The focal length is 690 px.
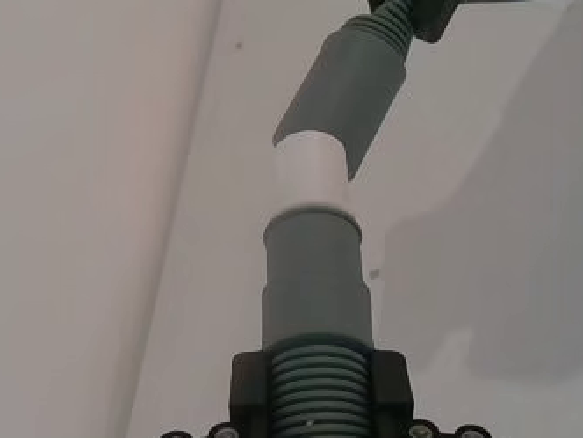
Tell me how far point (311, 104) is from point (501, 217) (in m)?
0.15

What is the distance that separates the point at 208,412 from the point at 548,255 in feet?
0.56

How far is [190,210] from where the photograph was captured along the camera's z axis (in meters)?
0.44

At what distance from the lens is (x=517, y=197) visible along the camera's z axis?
1.024ft

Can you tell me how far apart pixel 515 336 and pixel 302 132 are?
0.14 meters

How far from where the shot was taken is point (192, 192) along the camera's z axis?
1.473 feet

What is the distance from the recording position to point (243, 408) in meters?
0.14

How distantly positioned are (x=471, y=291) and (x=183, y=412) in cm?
15.0

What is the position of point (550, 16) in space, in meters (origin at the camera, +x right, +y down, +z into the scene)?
(0.139, -0.107, 0.382)

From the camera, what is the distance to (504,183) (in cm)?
32.1

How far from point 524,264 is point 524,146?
0.227ft

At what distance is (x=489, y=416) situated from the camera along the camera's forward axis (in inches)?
9.85

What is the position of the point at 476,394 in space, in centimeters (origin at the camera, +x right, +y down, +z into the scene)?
(7.1, 6.7, 25.8)

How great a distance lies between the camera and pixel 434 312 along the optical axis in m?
0.29

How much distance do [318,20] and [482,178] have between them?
228 mm

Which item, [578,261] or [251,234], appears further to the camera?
[251,234]

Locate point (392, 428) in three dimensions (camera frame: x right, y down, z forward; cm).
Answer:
(2.1, 4.3, 13.8)

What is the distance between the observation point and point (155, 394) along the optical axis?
1.146ft

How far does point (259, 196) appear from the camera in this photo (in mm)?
412
